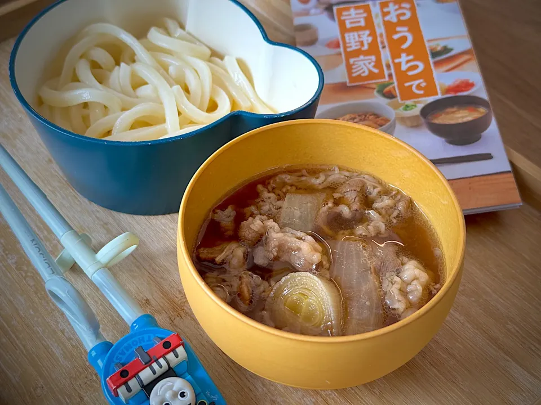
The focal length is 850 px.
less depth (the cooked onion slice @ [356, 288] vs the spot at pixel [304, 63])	the cooked onion slice @ [356, 288]
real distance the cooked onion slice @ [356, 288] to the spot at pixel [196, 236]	8 cm
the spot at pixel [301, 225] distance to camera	40 cm
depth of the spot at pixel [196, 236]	39 cm
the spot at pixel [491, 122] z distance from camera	48 cm
